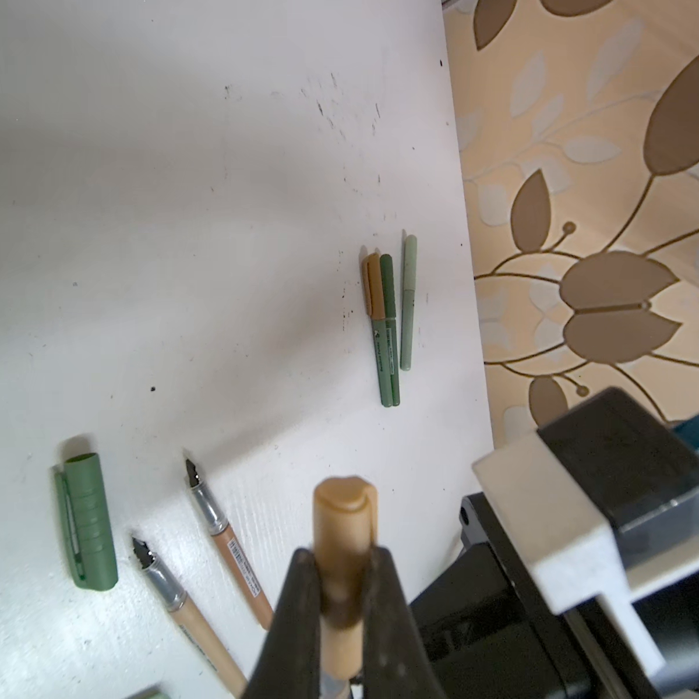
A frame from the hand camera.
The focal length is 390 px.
[request] How long is the green cap at [84, 515]?
[reply] approximately 5.7 cm
[request] Camera distance of the green cap at [84, 515]?
[reply] approximately 17.0 cm
